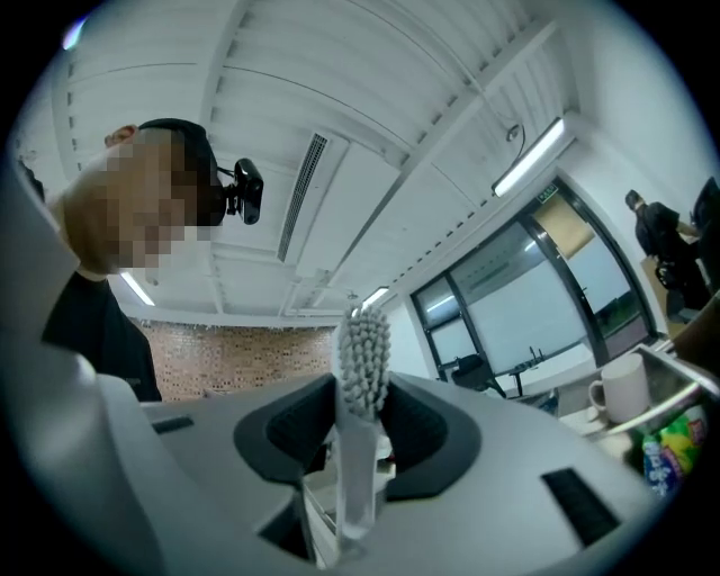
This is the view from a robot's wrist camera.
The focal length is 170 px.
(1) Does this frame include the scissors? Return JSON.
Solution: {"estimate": false}
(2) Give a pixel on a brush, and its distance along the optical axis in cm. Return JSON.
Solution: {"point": [363, 394], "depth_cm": 8}
